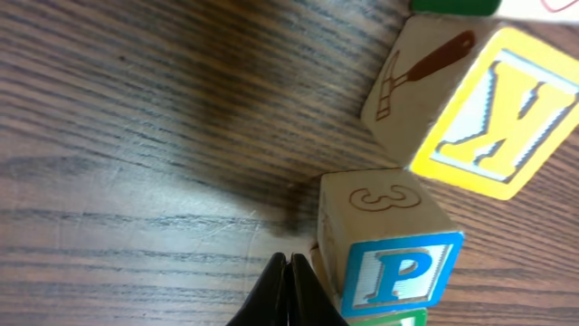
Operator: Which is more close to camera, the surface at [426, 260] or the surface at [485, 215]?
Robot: The surface at [426, 260].
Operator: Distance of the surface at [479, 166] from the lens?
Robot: 0.061 m.
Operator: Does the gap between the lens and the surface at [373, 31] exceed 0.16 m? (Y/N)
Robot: N.
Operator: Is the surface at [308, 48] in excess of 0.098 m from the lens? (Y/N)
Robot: N.
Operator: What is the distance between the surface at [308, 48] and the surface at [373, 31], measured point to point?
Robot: 0.017 m.
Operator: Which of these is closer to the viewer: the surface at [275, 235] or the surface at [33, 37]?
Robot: The surface at [33, 37].
